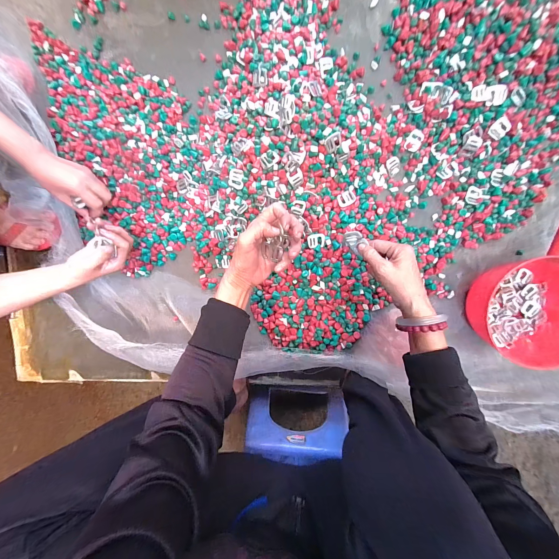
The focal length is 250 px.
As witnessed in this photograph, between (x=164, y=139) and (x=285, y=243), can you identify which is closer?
(x=285, y=243)

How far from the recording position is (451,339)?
49.4cm

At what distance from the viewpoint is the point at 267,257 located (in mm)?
364

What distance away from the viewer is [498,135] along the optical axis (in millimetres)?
430

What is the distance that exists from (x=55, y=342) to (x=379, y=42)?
36.51 inches

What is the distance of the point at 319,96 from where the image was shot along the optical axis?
0.45 metres

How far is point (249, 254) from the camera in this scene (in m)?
0.32

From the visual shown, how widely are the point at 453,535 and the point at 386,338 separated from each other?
1.093 feet

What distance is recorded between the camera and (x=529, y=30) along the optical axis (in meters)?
0.39

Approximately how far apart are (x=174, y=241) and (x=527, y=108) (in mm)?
685

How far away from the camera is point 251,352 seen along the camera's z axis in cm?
46.8

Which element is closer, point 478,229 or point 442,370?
point 442,370

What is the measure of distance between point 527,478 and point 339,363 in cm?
75.2

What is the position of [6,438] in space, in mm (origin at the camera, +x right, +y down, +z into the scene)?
(-885, 516, 811)

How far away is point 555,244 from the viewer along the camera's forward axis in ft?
1.32

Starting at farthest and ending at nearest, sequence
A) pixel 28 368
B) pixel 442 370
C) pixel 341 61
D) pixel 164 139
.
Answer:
pixel 28 368
pixel 164 139
pixel 341 61
pixel 442 370

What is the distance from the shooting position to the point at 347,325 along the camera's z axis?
20.05 inches

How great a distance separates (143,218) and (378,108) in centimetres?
50.7

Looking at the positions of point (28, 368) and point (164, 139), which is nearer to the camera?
point (164, 139)

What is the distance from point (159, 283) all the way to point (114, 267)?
4.74 inches

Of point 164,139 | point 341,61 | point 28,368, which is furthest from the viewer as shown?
point 28,368

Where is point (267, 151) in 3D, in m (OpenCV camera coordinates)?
(-0.021, -0.227, 0.443)

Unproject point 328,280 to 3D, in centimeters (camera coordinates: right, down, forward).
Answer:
(9.4, 0.1, 47.9)
